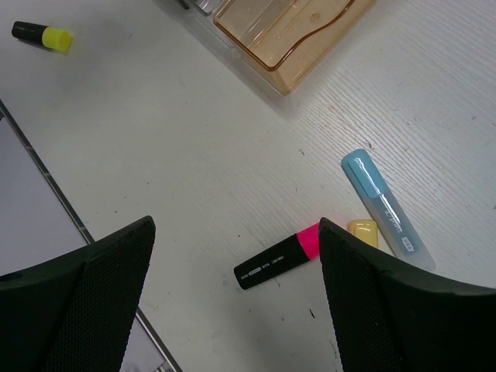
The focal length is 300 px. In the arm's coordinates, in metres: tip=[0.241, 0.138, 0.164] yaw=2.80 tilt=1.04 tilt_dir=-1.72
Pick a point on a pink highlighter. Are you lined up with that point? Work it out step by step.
Pink highlighter: at (297, 249)
Going straight down, the gripper lands at: (289, 225)
Error right in the picture ~ 0.009 m
Error up in the picture ~ -0.021 m
Picture right, in the arm's axes = (cos(yaw), sin(yaw)) = (cos(2.80), sin(2.80)) = (-0.942, 0.335)
Picture up, in the arm's axes = (-sin(yaw), cos(yaw)) = (-0.335, -0.942)
Move = error right * picture right + error up * picture up = 0.009 * (-0.942, 0.335) + (-0.021) * (-0.335, -0.942) = (-0.001, 0.023) m
Target = tip + move = (0.241, 0.138) + (-0.001, 0.023) = (0.240, 0.161) m
Distance to move = sqrt((-0.001)**2 + 0.023**2) = 0.023 m
Lined up (within 0.02 m)? 0.023 >= 0.02, so no
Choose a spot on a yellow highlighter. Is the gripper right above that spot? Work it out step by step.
Yellow highlighter: at (52, 38)
Going straight down, the gripper lands at: (289, 225)
Error right in the picture ~ -0.308 m
Error up in the picture ~ 0.244 m
Picture right, in the arm's axes = (cos(yaw), sin(yaw)) = (cos(2.80), sin(2.80)) = (-0.942, 0.335)
Picture up, in the arm's axes = (-sin(yaw), cos(yaw)) = (-0.335, -0.942)
Move = error right * picture right + error up * picture up = -0.308 * (-0.942, 0.335) + 0.244 * (-0.335, -0.942) = (0.208, -0.333) m
Target = tip + move = (0.241, 0.138) + (0.208, -0.333) = (0.449, -0.195) m
Distance to move = sqrt(0.208**2 + (-0.333)**2) = 0.393 m
Lined up (within 0.02 m)? 0.393 >= 0.02, so no
